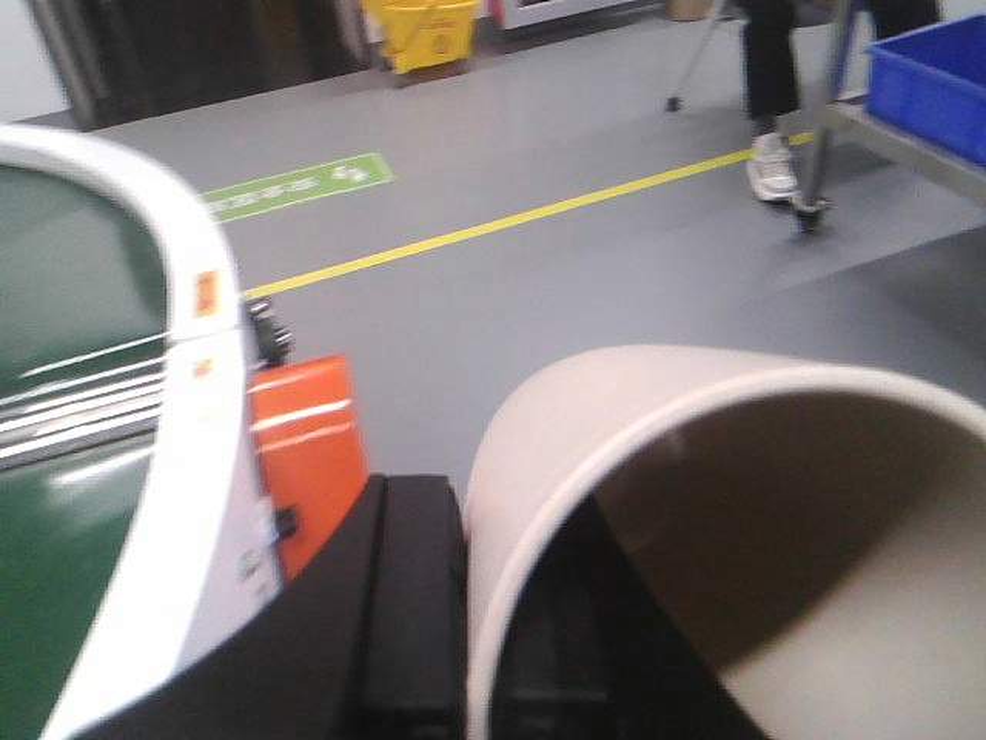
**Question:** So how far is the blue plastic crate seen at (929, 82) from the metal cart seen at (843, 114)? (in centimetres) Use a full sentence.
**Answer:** The estimated distance from the metal cart seen at (843, 114) to the blue plastic crate seen at (929, 82) is 24.1 cm.

